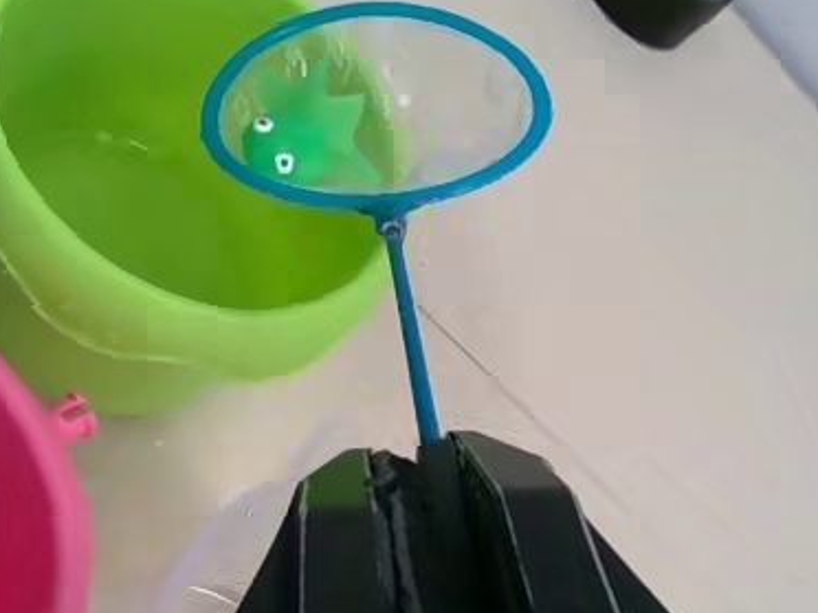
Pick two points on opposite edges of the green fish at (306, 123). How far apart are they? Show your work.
Real size ≈ 2.4 cm
Opposite edges: (251, 123), (359, 123)
Size in the image = 359 - 251 = 108 px
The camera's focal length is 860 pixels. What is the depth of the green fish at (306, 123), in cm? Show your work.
Depth = focal length * real size / size in the image = 860 * 2.4 / 108 = 19.1 cm
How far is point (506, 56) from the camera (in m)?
0.20
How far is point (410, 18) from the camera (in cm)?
19.8
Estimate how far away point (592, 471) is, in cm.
35.2
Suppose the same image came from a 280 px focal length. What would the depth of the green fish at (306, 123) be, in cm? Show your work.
Depth = focal length * real size / size in the image = 280 * 2.4 / 108 = 6.2 cm
